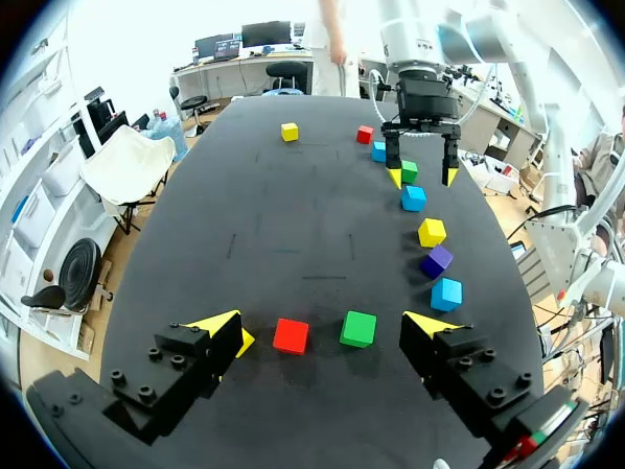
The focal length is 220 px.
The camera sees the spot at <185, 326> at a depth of 75 mm.
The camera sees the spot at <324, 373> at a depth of 198 mm.
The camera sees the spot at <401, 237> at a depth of 307 mm.
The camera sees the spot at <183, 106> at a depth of 1687 mm.
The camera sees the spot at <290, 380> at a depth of 192 mm.
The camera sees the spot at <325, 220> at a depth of 321 mm.
